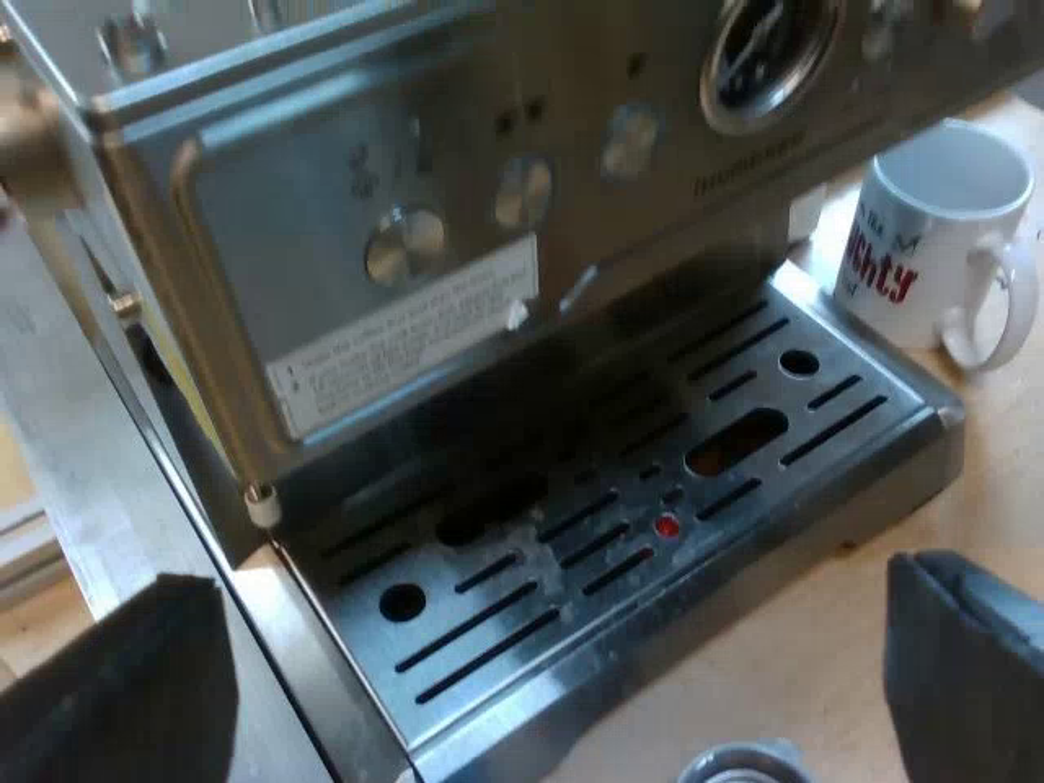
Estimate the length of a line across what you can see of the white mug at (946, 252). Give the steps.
Physical span ≈ 12.1 cm
Edges: (920, 347), (981, 127)
Span in pixels = √((981 - 920)² + (347 - 127)²) = 228 px
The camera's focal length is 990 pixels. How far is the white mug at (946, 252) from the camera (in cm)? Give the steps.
Depth = focal length · physical span / span in pixels = 990 · 12.1 / 228 = 52.5 cm
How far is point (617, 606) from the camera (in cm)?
40.1
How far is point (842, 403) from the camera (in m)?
0.462
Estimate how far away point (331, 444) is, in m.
0.233
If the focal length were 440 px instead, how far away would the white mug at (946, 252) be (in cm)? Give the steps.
Depth = focal length · physical span / span in pixels = 440 · 12.1 / 228 = 23.4 cm
